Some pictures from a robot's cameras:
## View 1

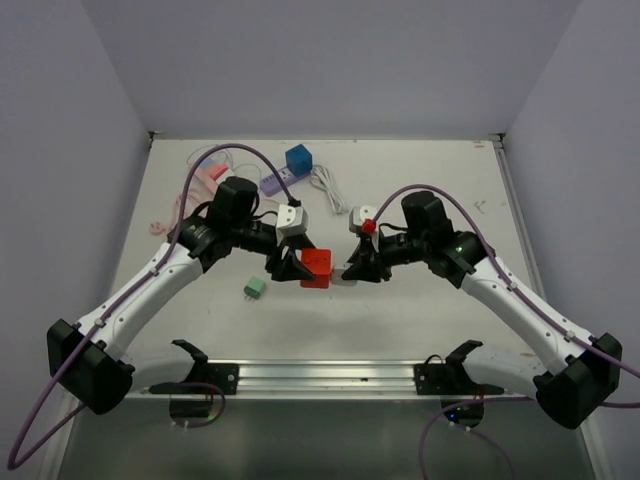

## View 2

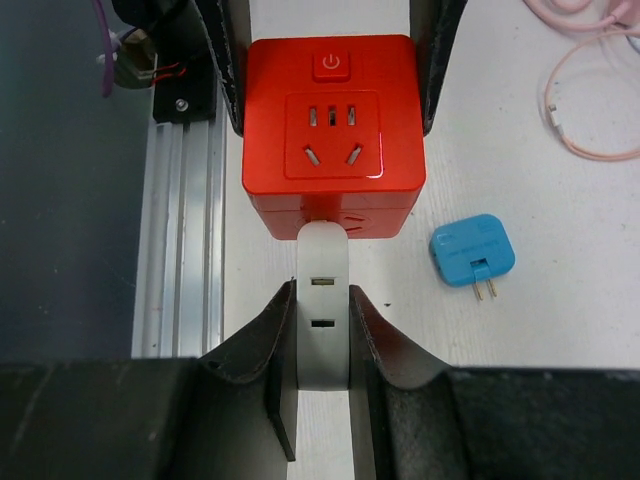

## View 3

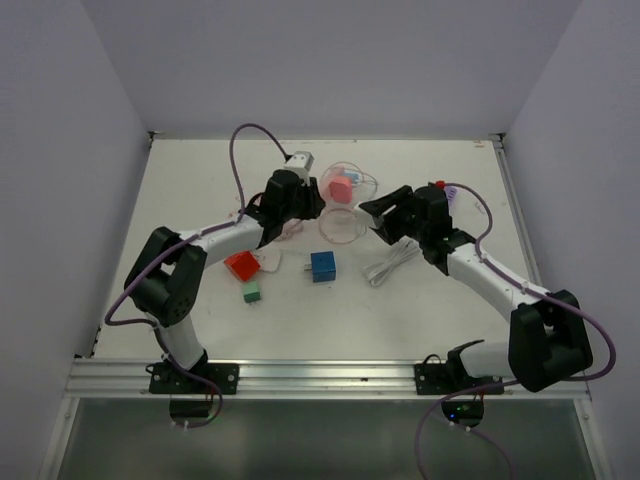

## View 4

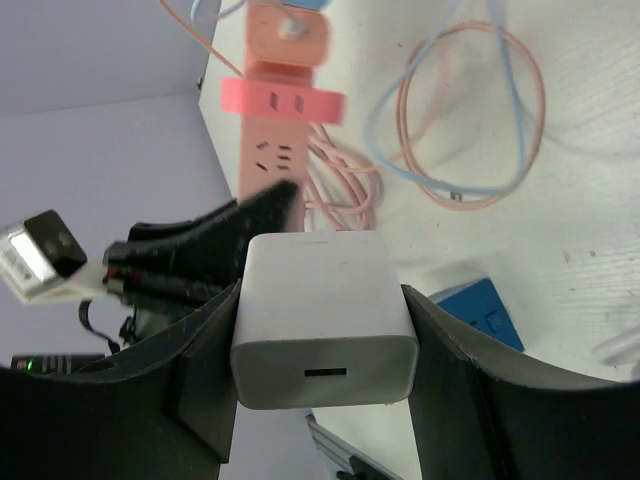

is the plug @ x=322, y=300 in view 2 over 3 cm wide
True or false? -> False.
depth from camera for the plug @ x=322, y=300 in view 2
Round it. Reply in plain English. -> The plug @ x=322, y=300 in view 2 has a depth from the camera of 12 cm.
